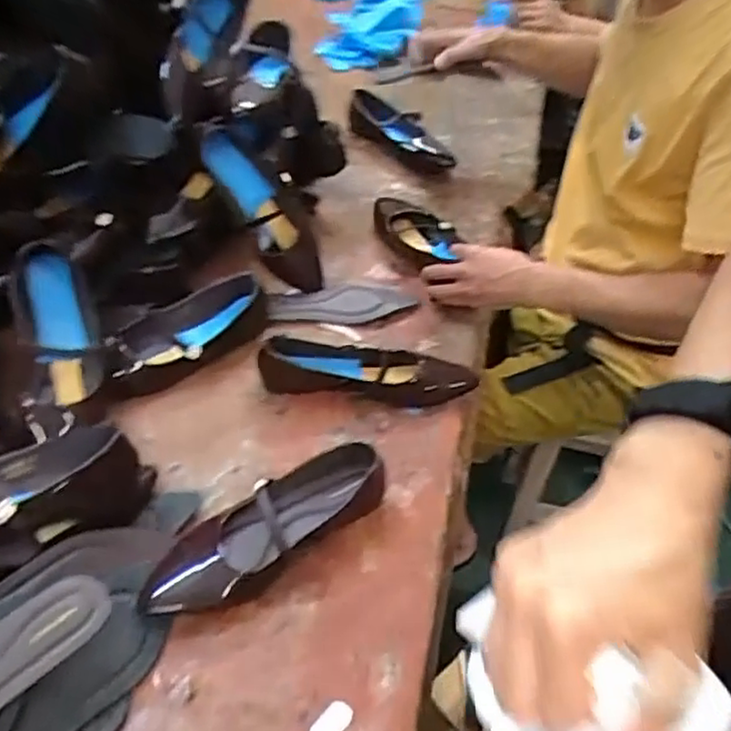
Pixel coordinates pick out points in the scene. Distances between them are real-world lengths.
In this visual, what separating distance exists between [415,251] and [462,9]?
1165 mm

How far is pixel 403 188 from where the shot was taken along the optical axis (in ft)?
3.725

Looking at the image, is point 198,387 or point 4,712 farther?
point 198,387

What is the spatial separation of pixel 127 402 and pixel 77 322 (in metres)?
0.108

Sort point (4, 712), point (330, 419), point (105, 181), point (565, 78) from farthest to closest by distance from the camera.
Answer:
point (565, 78)
point (105, 181)
point (330, 419)
point (4, 712)

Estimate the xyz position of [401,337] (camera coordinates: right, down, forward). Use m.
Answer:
(0.048, -0.037, 0.893)

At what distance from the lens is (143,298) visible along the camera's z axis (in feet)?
2.923

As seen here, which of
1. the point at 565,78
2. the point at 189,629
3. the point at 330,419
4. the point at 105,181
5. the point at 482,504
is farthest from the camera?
the point at 482,504

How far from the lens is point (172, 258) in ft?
2.817

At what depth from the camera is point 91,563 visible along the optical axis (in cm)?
60.6

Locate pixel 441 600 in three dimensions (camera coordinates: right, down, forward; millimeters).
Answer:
(76, 234, 667)

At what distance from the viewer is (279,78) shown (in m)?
0.930

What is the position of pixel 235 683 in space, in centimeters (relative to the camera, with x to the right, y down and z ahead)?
(-11.1, 27.2, 57.1)

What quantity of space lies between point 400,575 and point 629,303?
1.366 feet

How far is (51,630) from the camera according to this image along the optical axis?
1.715 feet

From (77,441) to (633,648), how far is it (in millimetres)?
544

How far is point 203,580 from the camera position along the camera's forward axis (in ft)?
2.000

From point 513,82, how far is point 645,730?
4.200 ft

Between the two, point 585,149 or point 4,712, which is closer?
point 4,712

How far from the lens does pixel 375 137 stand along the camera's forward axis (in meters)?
1.193

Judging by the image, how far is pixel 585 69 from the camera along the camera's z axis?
1241 mm

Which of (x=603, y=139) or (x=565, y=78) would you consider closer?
(x=603, y=139)

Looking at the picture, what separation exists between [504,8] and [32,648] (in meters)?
1.502
